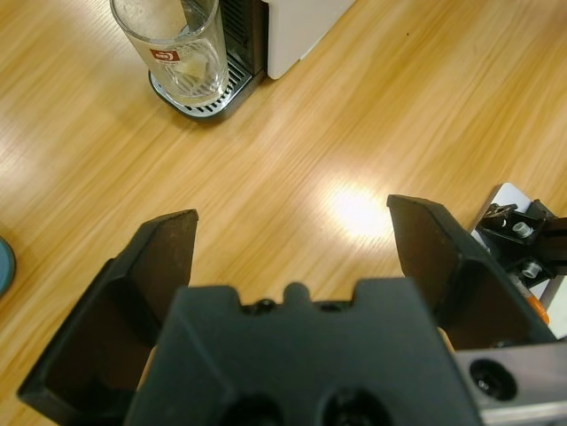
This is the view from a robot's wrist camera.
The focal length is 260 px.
[INFO] pixel of the drip tray: (232, 91)
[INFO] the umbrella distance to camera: Not in this picture
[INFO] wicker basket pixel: Can't see any wicker basket
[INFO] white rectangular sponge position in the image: Not in frame
